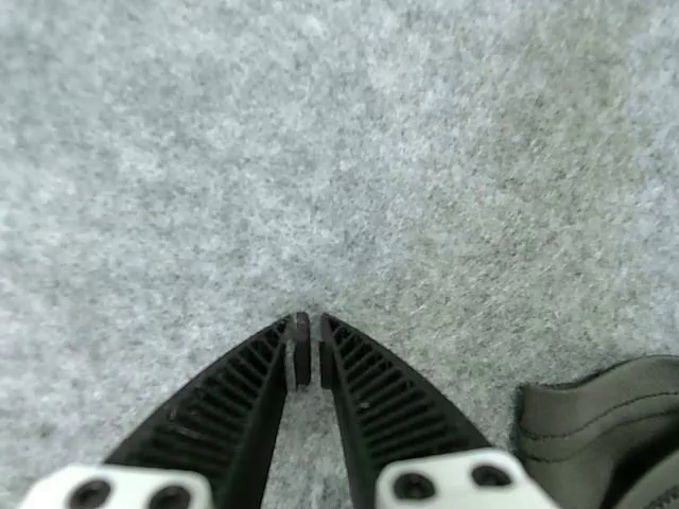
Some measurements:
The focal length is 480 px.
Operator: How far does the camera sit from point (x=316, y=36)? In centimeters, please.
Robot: About 10.8 centimeters.
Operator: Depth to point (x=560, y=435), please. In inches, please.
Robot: It's roughly 5.2 inches from the lens.
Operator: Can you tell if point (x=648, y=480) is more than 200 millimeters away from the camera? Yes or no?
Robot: no
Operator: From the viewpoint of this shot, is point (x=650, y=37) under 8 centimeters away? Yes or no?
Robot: no
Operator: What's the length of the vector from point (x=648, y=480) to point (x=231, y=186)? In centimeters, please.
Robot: About 13.8 centimeters.
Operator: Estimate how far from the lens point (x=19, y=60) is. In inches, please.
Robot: About 3.9 inches.
